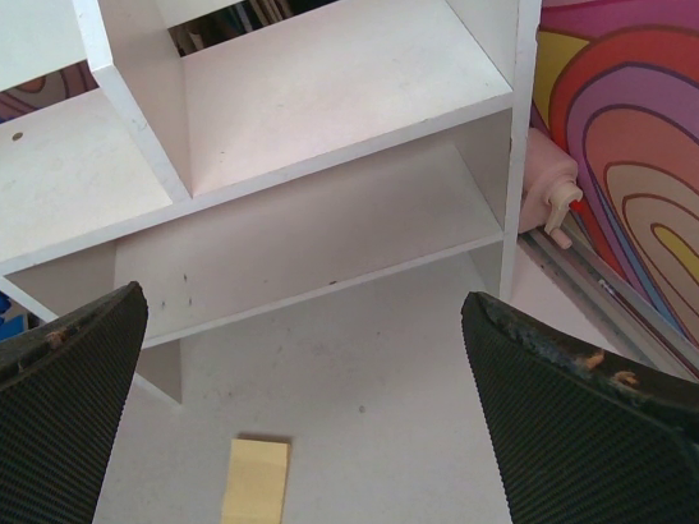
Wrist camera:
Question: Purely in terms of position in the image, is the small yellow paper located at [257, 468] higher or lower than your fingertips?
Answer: lower

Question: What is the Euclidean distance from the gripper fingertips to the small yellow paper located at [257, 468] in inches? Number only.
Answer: 12.9

